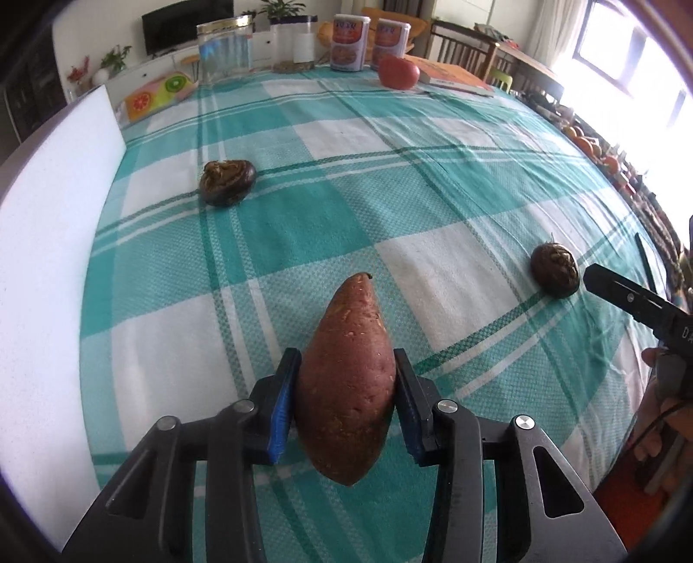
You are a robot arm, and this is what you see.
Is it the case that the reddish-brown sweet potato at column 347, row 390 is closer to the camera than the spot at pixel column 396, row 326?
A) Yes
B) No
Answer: A
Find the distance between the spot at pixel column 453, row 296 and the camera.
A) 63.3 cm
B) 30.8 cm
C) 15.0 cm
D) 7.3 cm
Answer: C
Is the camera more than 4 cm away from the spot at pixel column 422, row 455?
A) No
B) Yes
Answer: B
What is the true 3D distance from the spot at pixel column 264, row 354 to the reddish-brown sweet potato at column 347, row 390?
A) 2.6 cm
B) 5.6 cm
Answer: B
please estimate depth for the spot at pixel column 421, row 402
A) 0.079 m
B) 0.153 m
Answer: A
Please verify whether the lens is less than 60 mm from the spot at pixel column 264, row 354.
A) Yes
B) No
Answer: B
